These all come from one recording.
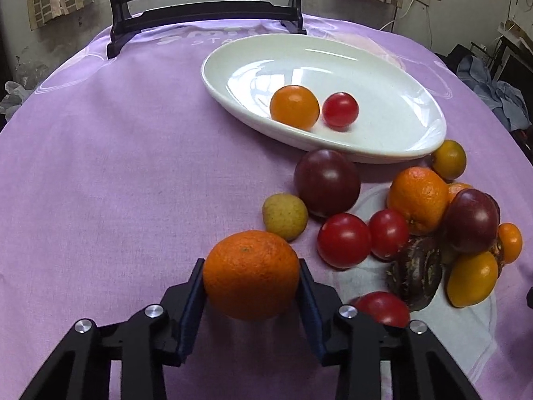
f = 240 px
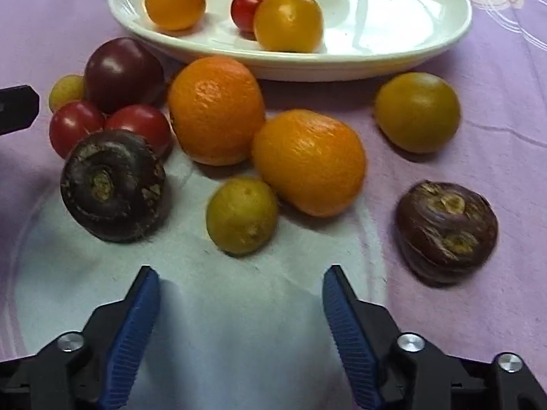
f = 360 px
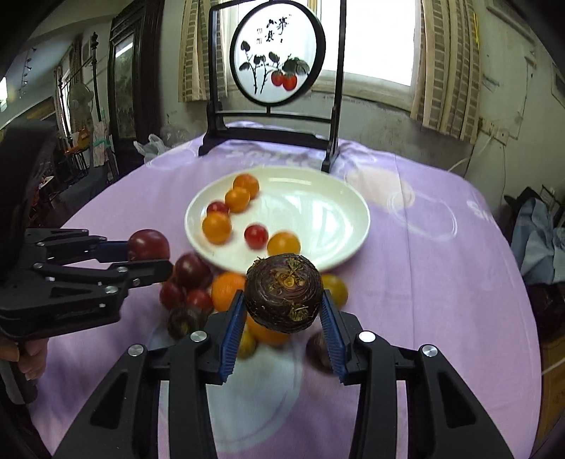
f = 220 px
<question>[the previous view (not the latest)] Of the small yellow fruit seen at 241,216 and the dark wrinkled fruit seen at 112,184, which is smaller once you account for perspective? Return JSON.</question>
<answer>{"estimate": "small yellow fruit"}</answer>
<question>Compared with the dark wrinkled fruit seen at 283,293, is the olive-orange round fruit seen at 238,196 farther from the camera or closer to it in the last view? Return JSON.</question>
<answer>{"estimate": "farther"}</answer>
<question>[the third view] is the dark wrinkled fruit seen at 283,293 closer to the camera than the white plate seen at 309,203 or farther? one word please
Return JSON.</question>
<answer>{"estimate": "closer"}</answer>
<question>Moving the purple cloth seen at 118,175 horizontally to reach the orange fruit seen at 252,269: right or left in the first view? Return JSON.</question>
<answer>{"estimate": "right"}</answer>
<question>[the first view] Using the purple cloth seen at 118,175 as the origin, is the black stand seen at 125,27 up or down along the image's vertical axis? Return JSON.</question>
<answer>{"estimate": "up"}</answer>
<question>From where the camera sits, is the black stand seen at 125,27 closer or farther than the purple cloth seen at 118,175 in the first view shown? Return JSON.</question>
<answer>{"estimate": "farther"}</answer>
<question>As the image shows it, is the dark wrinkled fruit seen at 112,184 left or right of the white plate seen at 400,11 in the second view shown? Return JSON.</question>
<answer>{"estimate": "left"}</answer>
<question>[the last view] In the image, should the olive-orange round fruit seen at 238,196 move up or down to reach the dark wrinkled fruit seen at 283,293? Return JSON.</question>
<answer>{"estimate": "down"}</answer>
